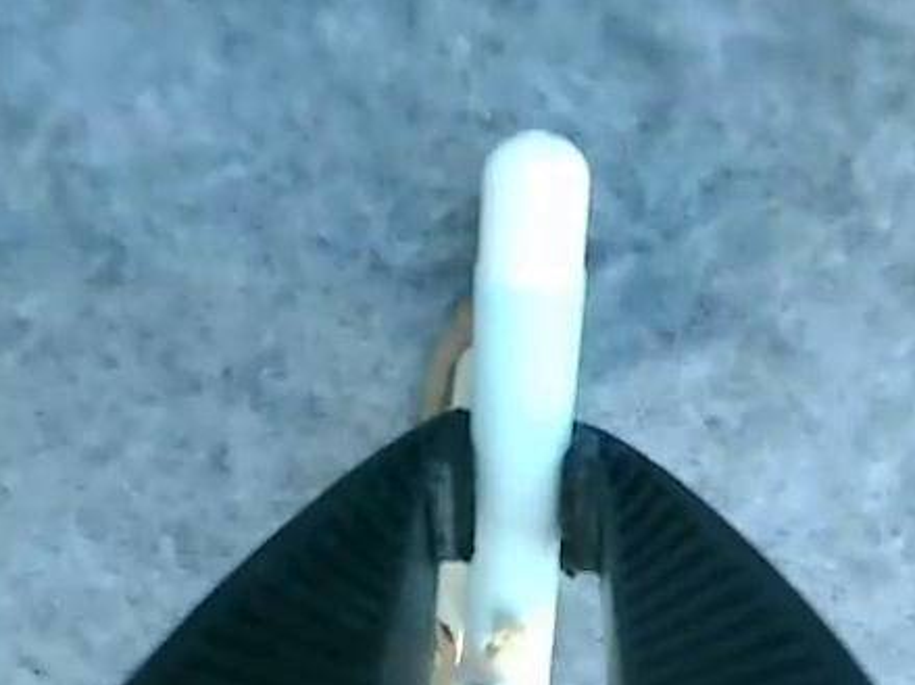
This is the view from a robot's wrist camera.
[request] How long does the rounded white cap measure from end to end? (in inches)
[reply] Roughly 0.7 in.
[request] The rounded white cap — how wide is it in reality? (in inches)
[reply] About 0.5 in across.
